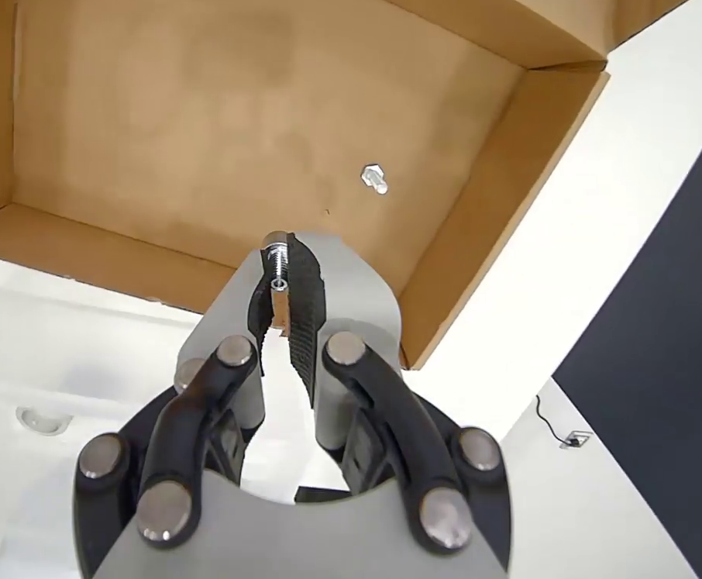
Operator: how much further is the spot at 250,229 than the small silver bolt at 277,249 from the cam
Give it in m. Return JSON.
Robot: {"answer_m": 0.14}
Operator: Can you tell how far the spot at 683,82 is from the camera, in m? Return JSON.
Robot: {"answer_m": 0.25}
Operator: Which lies at a shorter distance from the camera: the spot at 543,160 or the spot at 304,563? Return JSON.
Robot: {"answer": "spot at 304,563"}
Operator: How far back is the spot at 545,45 relative to the spot at 238,318, as seen by the camera, in m? Return JSON.
Robot: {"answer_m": 0.09}
